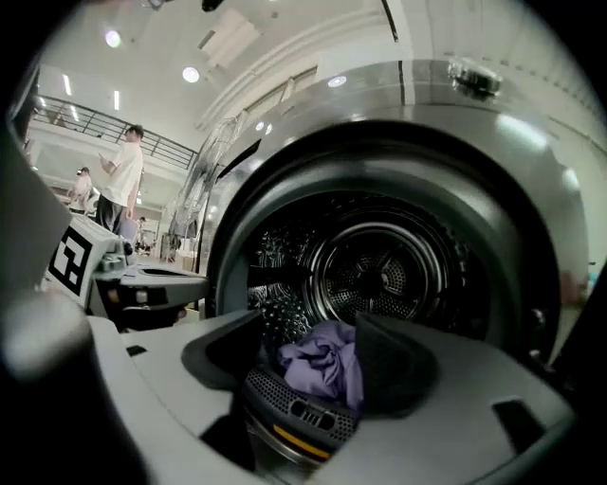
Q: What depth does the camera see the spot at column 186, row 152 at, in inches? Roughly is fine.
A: About 136in.
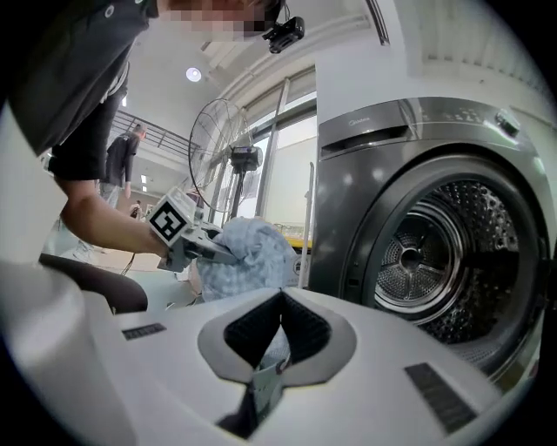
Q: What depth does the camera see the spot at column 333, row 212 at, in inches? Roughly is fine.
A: About 9in.
